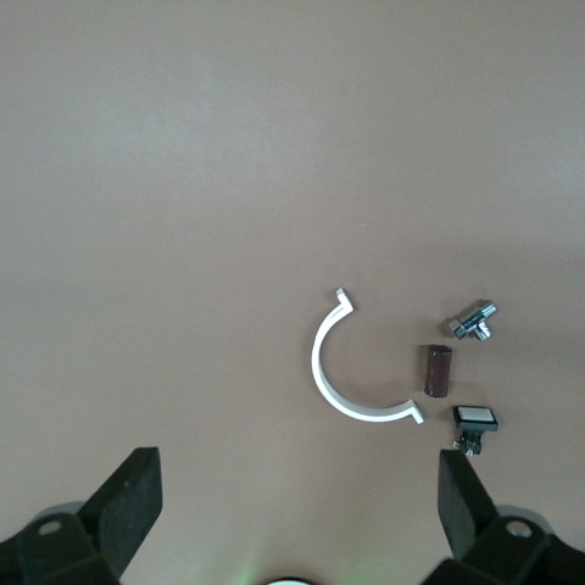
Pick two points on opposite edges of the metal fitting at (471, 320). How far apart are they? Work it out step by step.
Actual size ≈ 4.0 cm
Opposite edges: (471, 335), (473, 303)
Size in the image = √((473 − 471)² + (335 − 303)²) = 32 px
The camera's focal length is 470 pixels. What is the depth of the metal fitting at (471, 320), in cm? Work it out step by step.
Distance = focal length × actual size ÷ size in the image = 470 × 4.0 ÷ 32 = 58.8 cm
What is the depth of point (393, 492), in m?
0.649
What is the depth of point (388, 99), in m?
0.537
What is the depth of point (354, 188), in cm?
56.0
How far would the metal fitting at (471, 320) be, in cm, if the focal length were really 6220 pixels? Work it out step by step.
Distance = focal length × actual size ÷ size in the image = 6220 × 4.0 ÷ 32 = 777.5 cm
